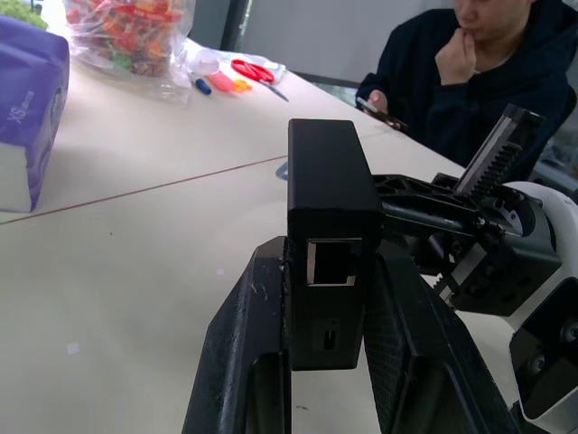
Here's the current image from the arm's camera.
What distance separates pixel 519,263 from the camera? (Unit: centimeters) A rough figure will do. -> 12 centimeters
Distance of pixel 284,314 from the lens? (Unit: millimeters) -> 66 millimeters
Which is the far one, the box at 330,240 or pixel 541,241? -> Pixel 541,241
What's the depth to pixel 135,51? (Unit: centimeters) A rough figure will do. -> 38 centimeters
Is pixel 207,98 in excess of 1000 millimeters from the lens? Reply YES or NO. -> NO
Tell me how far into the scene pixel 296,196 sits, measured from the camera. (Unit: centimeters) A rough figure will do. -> 8 centimeters
